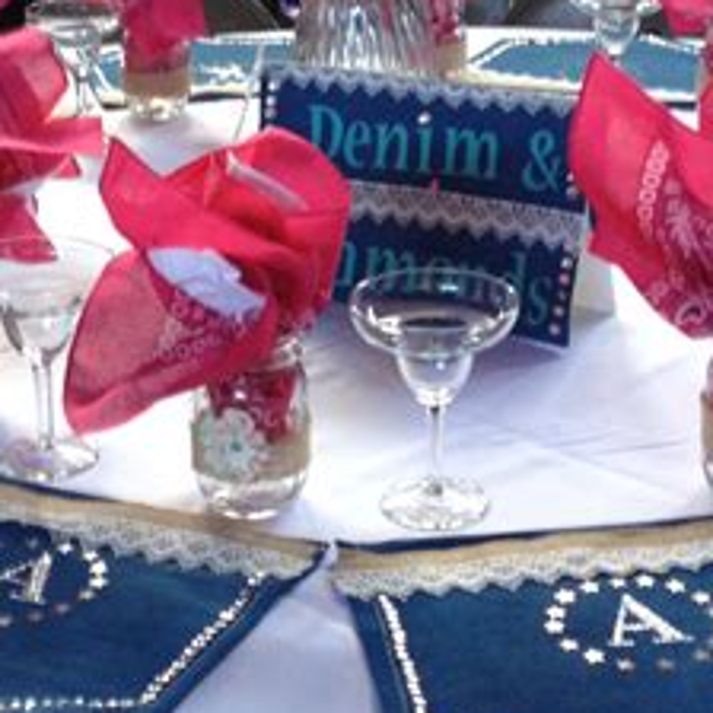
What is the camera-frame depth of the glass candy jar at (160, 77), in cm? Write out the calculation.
Edges: (165, 51), (165, 121)
Actual size parallel to the image plane ≈ 7.3 cm
Apparent size = 121 − 51 = 70 px
Focal length ≈ 1880 px
Distance from the camera = focal length × actual size ÷ apparent size = 1880 × 7.3 ÷ 70 = 196.1 cm
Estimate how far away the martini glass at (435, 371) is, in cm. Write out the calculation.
Edges: (428, 265), (428, 534)
Actual size parallel to the image plane ≈ 17.1 cm
Apparent size = 534 − 265 = 269 px
Distance from the camera = focal length × actual size ÷ apparent size = 1880 × 17.1 ÷ 269 = 119.5 cm
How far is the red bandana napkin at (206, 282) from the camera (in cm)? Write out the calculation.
Edges: (116, 139), (116, 429)
Actual size parallel to the image plane ≈ 17.9 cm
Apparent size = 429 − 139 = 290 px
Distance from the camera = focal length × actual size ÷ apparent size = 1880 × 17.9 ÷ 290 = 116.0 cm
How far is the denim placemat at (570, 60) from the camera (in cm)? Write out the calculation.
Edges: (479, 46), (701, 75)
Actual size parallel to the image plane ≈ 26.1 cm
Apparent size = √((701 − 479)² + (75 − 46)²) = 224 px
Distance from the camera = focal length × actual size ÷ apparent size = 1880 × 26.1 ÷ 224 = 219.1 cm
